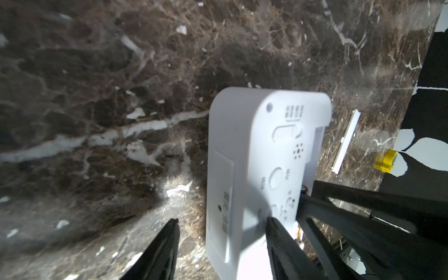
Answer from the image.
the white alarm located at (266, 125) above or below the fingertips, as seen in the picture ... above
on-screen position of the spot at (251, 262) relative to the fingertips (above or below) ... below
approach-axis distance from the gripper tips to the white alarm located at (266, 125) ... 0.7 centimetres
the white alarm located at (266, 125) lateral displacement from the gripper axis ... 2.2 centimetres right
